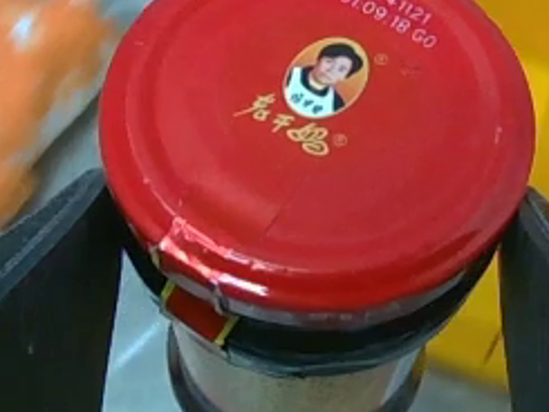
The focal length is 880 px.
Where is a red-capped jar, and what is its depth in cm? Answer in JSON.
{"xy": [317, 110], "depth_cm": 12.6}
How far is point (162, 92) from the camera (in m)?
0.128
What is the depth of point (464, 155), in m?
0.124
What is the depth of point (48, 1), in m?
0.380
